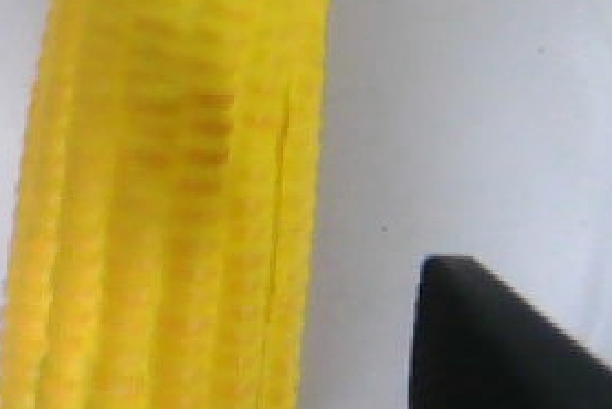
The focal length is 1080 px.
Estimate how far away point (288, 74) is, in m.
0.144
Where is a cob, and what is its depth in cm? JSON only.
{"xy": [166, 193], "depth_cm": 14.0}
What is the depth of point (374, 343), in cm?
19.3
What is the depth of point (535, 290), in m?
0.189
